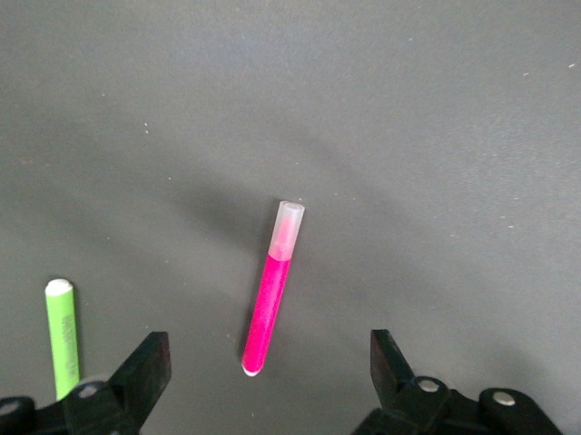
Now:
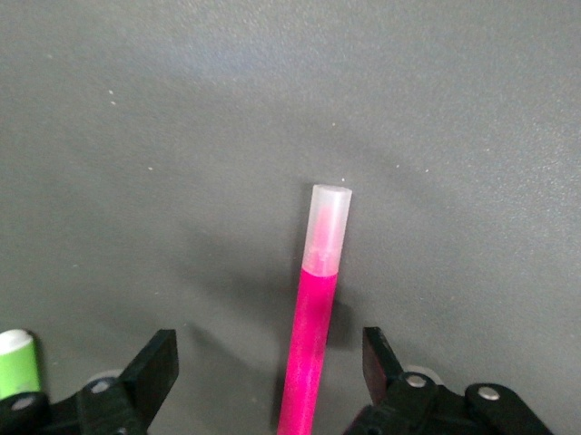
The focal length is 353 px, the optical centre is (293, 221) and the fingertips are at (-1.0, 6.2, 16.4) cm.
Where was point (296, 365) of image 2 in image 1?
[260, 313]
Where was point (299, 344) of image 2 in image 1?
[263, 300]
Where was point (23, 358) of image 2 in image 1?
[65, 299]
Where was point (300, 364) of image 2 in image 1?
[262, 313]
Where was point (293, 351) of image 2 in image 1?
[258, 304]
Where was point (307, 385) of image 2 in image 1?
[265, 327]
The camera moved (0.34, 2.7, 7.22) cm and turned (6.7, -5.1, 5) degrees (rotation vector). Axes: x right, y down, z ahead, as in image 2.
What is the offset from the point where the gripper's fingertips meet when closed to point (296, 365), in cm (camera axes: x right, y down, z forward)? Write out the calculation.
Same point in image 1: (260, 313)
Lens distortion: small
With the camera's turn undone = (260, 313) rotated by (-6.7, 5.1, -5) degrees = (301, 360)
Shift in x = 301 - 296 = 5 px, too small to triangulate
Estimated depth: about 15.1 cm
Right of the camera = (x - centre x) * depth / focal length = (296 - 293) * 15.1 / 353 = 0.1 cm
Down from the camera = (y - centre y) * depth / focal length = (365 - 221) * 15.1 / 353 = 6.2 cm
From the fingertips = (right, down, depth) - fingertips = (0.1, 6.2, 15.1) - (-1.0, 6.2, 16.4) = (1.1, 0.0, -1.3) cm
Between the fingers? yes
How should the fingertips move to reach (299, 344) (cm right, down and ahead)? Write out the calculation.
Same point in image 1: (263, 300)
Lens distortion: small
With the camera's turn undone = (263, 300) rotated by (-6.7, 5.1, -5) degrees = (303, 345)
Shift in x = 303 - 299 = 4 px, too small to triangulate
Estimated depth: about 14.8 cm
Right of the camera = (x - centre x) * depth / focal length = (299 - 293) * 14.8 / 353 = 0.3 cm
Down from the camera = (y - centre y) * depth / focal length = (344 - 221) * 14.8 / 353 = 5.2 cm
From the fingertips = (right, down, depth) - fingertips = (0.3, 5.2, 14.8) - (-1.0, 6.2, 16.4) = (1.3, -1.0, -1.6) cm
Between the fingers? maybe
